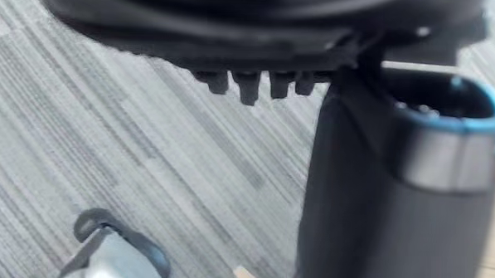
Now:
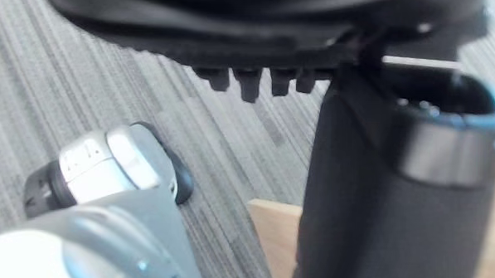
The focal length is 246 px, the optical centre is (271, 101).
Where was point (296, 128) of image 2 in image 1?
[274, 163]
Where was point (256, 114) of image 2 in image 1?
[230, 159]
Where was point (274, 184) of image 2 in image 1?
[260, 234]
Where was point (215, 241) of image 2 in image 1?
out of view
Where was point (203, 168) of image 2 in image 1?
[178, 239]
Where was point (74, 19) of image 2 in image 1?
on the gripper
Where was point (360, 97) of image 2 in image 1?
on the gripper
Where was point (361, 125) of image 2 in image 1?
on the gripper
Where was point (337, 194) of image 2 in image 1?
on the gripper
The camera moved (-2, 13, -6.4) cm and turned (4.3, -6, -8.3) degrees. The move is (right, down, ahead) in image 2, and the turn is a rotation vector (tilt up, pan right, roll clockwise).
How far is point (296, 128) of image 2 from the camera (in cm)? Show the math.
Match in image 1: (274, 163)
Lens distortion: small
Corrected for the turn = (274, 163) rotated by (-4.3, 6, 8.3) degrees = (290, 185)
Parallax in y = 185 - 128 = 57 px
Pixels from centre = 185 - 101 = 84 px
Depth = (focal length * move down - pixels from centre * move ahead) / parallax = (246 * 13 - 84 * (-6.4)) / 57 = (3198 - (-537.6)) / 57 = 3735.6 / 57 = 65.5 cm
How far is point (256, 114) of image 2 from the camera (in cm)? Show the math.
Match in image 1: (230, 159)
Lens distortion: small
Corrected for the turn = (230, 159) rotated by (-4.3, 6, 8.3) degrees = (246, 173)
Parallax in y = 173 - 114 = 59 px
Pixels from centre = 173 - 101 = 72 px
Depth = (focal length * move down - pixels from centre * move ahead) / parallax = (246 * 13 - 72 * (-6.4)) / 59 = (3198 - (-460.8)) / 59 = 3658.8 / 59 = 62.0 cm
